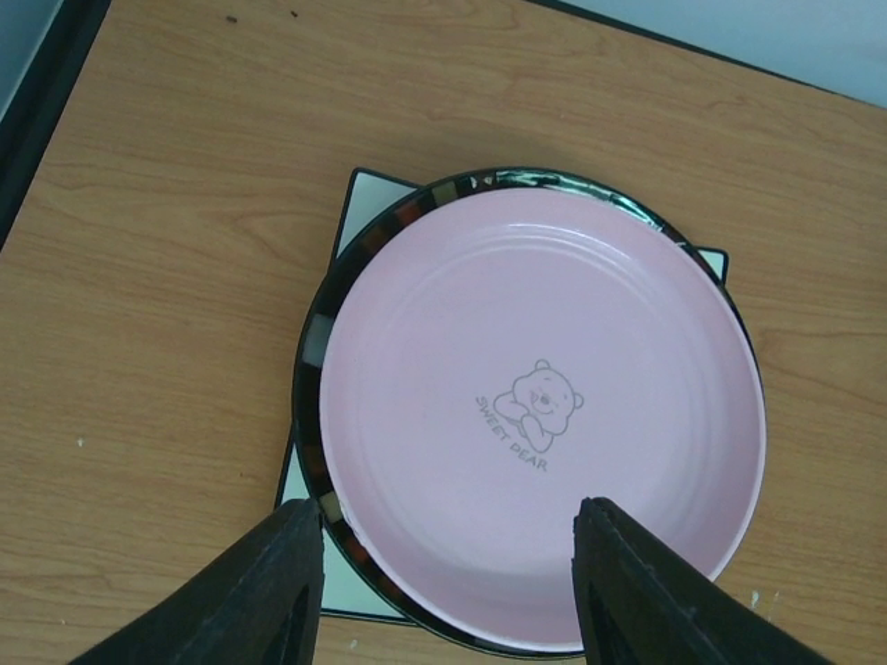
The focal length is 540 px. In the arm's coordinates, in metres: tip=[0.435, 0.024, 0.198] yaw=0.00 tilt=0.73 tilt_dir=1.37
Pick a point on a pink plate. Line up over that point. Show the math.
Pink plate: at (534, 356)
Going straight down, the gripper lands at: (389, 506)
Error right in the picture ≈ 0.068 m
Error up in the picture ≈ 0.069 m
Picture right, in the arm's axes = (cos(yaw), sin(yaw)) = (cos(0.00), sin(0.00)) = (1.000, 0.000)
Picture up, in the arm's axes = (-sin(yaw), cos(yaw)) = (0.000, 1.000)
Move = error right × picture right + error up × picture up = 0.068 × (1.000, 0.000) + 0.069 × (0.000, 1.000) = (0.068, 0.069) m
Target = tip + move = (0.435, 0.024) + (0.068, 0.069) = (0.503, 0.093) m
Distance to move = √(0.068² + 0.069²) = 0.097 m
Already lined up (within 0.02 m)? 0.097 ≥ 0.02, so no
